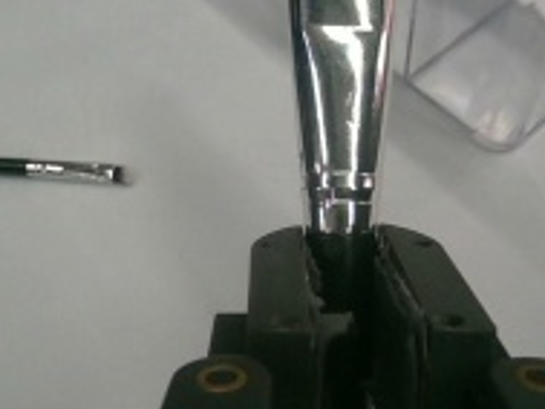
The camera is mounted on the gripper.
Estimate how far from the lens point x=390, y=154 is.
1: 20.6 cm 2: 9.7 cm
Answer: 1
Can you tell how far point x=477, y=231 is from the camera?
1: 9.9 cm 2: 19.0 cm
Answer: 2
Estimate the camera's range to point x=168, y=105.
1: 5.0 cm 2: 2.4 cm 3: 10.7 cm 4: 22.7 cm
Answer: 4
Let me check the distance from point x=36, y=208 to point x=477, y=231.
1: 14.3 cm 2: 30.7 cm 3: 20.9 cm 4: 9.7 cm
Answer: 1
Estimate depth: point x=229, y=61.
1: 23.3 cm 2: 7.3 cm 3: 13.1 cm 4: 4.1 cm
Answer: 1
